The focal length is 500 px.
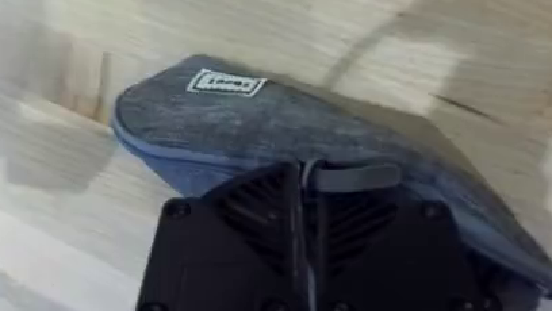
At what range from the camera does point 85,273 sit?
1.161 ft

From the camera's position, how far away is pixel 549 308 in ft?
0.856

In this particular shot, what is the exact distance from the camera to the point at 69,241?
0.354 m

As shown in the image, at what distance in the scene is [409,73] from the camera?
26.2cm

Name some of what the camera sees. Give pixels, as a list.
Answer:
- bag [269, 122]

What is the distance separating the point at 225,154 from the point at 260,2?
11.4 cm

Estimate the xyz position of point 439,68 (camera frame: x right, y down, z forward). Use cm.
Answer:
(8.6, -4.6, 25.7)

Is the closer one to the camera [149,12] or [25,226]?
[149,12]

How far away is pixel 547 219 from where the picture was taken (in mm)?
253

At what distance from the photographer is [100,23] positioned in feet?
1.035

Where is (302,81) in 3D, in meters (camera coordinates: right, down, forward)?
(0.015, -0.042, 0.281)

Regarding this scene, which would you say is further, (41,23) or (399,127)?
(41,23)

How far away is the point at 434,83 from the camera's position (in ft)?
0.849

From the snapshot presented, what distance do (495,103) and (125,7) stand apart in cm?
22.5

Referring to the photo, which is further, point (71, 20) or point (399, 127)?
point (71, 20)

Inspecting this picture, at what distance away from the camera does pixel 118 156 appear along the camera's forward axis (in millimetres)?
329

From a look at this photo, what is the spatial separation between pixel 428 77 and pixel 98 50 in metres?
0.205

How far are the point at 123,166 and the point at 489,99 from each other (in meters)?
0.227
